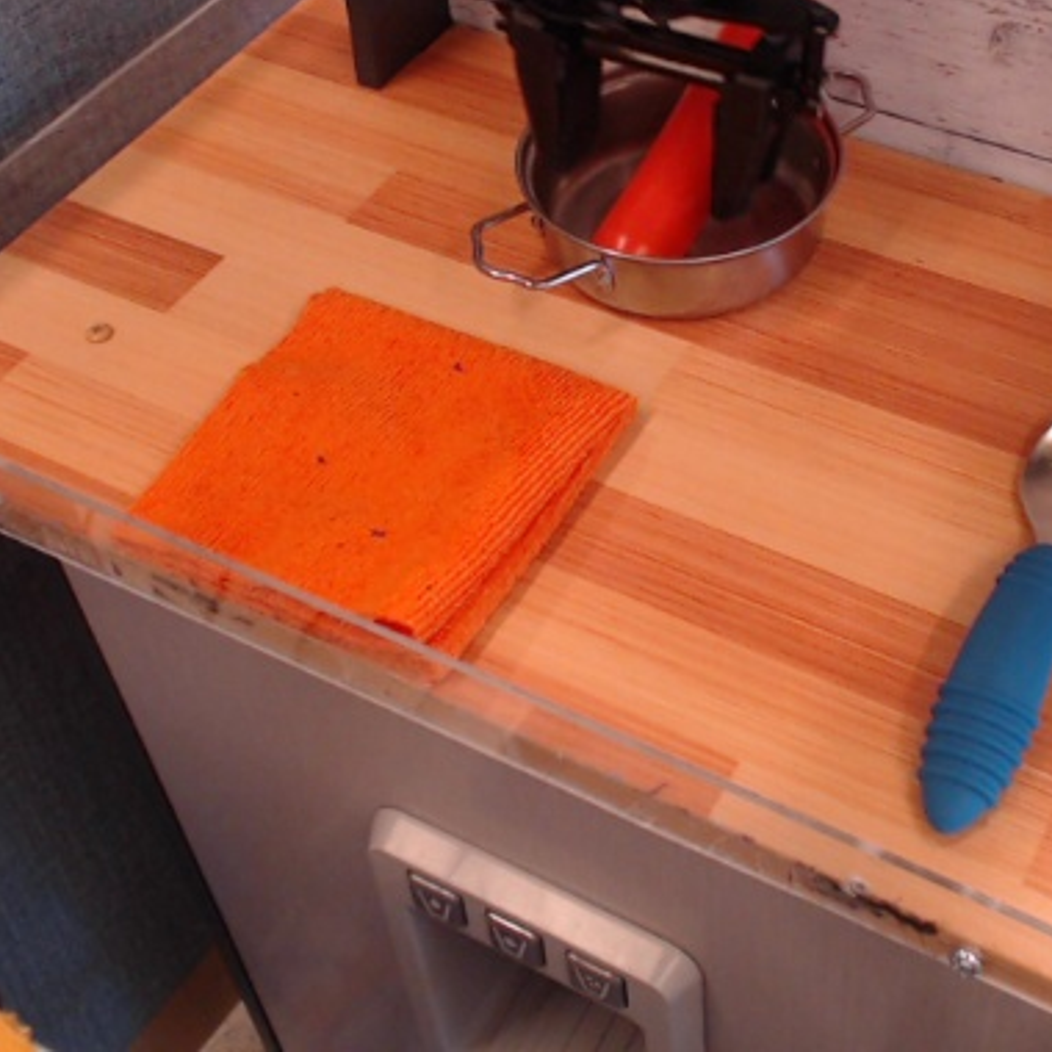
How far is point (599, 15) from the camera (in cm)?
48.1
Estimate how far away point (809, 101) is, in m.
0.463
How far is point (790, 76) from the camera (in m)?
0.462
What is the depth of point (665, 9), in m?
0.455
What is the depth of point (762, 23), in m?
0.450
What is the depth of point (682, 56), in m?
0.471
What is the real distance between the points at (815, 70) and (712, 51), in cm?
3.0
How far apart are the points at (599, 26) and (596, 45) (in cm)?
0.7
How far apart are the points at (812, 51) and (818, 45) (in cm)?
0.2
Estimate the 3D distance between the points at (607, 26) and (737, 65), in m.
0.041
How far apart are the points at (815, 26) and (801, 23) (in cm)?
0.4
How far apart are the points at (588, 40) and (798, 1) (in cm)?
6.4
